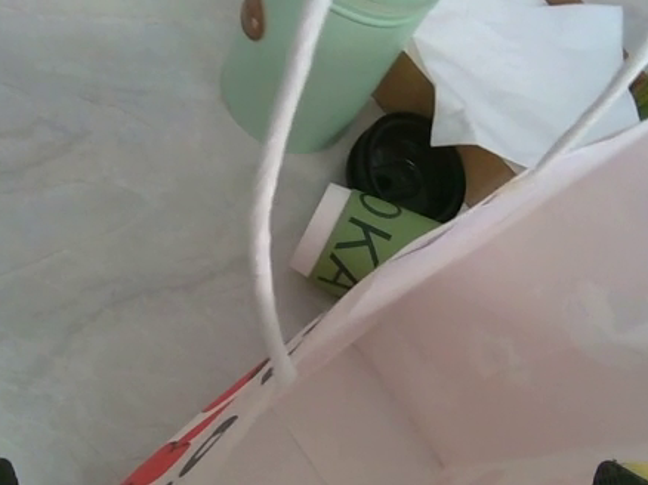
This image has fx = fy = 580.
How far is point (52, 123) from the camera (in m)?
0.378
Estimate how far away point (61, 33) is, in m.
0.401
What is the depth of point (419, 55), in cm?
43.2
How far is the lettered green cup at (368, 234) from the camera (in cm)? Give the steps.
Physical size ≈ 6.4 cm
Endpoints: (339, 294), (385, 201)
Size in the image = sqrt((385 - 339)^2 + (294 - 201)^2) = 104 px
Distance = focal length * physical size / size in the image = 580 * 6.4 / 104 = 35.7 cm
